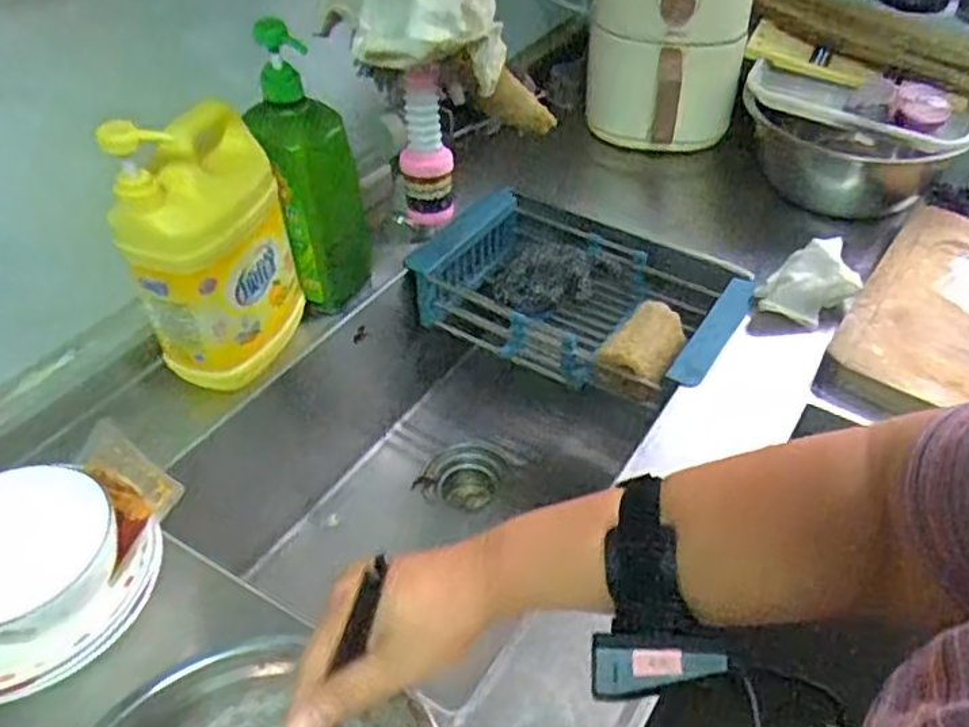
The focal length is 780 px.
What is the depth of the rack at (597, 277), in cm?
93.8
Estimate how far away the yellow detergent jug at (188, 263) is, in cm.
68.8
